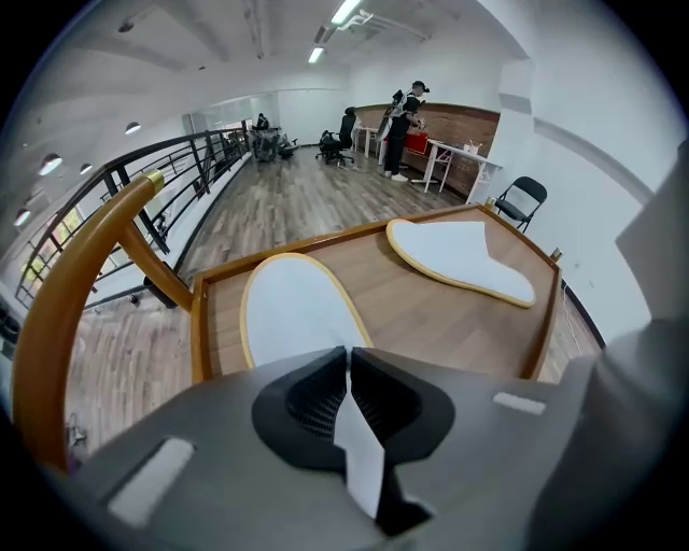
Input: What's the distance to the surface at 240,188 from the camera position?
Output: 7.1 feet
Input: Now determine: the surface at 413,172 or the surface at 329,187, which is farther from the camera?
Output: the surface at 413,172
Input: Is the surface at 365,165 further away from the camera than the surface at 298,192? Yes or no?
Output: yes
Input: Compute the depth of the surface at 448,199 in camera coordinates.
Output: 7.1 feet
